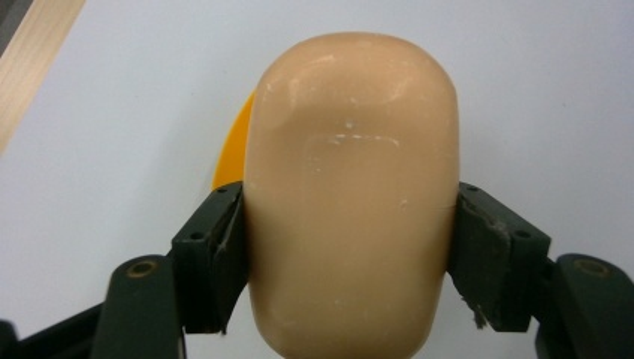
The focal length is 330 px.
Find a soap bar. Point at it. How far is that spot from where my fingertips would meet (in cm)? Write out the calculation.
Where the fingertips would meet: at (344, 201), depth ≈ 11.4 cm
Soap bar: at (350, 160), depth ≈ 7.7 cm
Ahead = object depth - fingertip depth = 7.7 - 11.4 = -3.7 cm
Right of the fingertips ≈ -0.2 cm
Down from the fingertips ≈ -1.2 cm
Total distance = √(ahead² + right² + down²) = √((-3.7)² + (-0.2)² + (-1.2)²) = 3.9 cm
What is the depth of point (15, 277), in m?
0.237
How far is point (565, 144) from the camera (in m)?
0.187
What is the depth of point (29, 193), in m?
0.250
